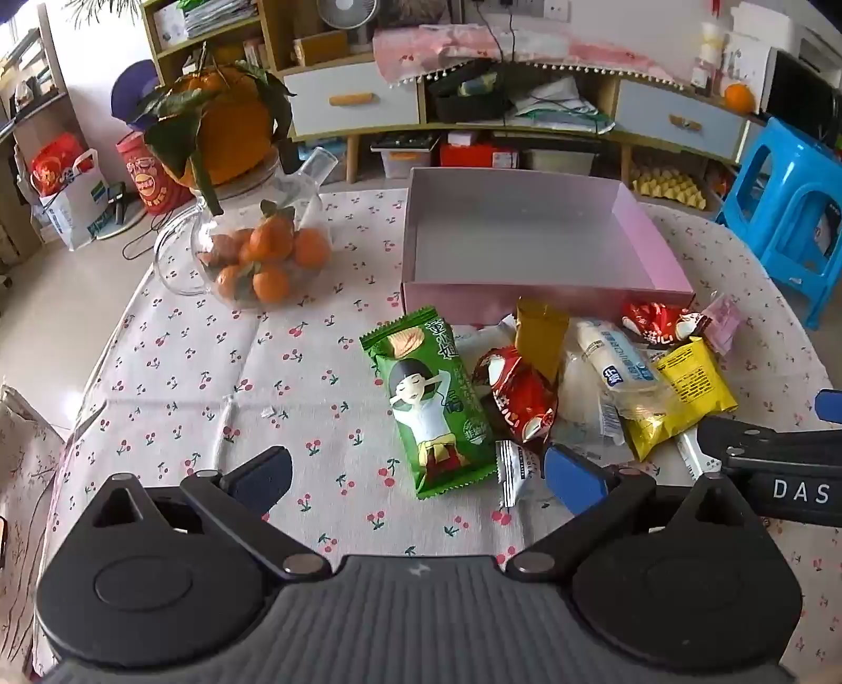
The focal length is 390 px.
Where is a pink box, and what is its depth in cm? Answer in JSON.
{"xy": [489, 236], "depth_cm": 38.5}
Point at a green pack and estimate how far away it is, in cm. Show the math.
Pixel: (442, 426)
Edges: (393, 415), (471, 386)
Size in the image = √((471 - 393)² + (415 - 386)²) = 83 px
Real size ≈ 4.8 cm
Depth = focal length · real size / size in the image = 390 · 4.8 / 83 = 22.6 cm
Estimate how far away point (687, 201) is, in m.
0.99
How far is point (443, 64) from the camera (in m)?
0.79
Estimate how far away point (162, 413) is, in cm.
27.7
